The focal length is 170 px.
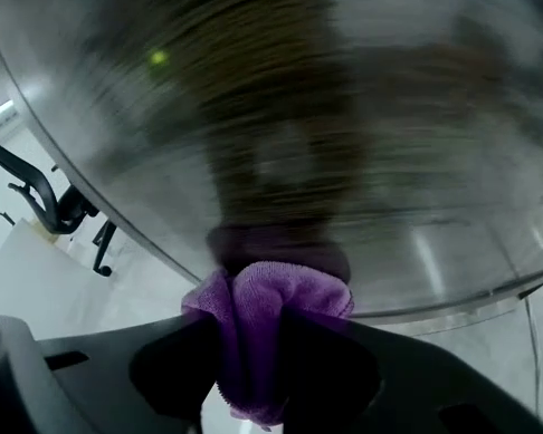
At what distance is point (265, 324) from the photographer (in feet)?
0.273

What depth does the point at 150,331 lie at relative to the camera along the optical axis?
0.154 feet

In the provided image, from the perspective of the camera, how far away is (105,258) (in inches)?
28.74

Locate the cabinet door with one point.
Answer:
[364,109]

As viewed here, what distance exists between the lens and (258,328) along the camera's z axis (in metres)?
0.082

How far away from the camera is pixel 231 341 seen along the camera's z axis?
7.9 cm

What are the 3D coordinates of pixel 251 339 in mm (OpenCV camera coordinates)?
(-10, 69, 80)

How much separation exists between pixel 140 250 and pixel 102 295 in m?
0.329

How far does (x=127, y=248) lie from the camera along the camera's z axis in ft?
2.397

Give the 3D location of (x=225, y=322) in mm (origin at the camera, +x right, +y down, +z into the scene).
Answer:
(-25, 59, 81)

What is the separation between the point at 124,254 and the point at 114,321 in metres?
0.373

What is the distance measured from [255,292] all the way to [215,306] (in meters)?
0.024

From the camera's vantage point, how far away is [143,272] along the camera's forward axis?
0.598 m

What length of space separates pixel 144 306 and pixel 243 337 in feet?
2.234

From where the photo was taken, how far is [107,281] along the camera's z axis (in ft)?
2.006
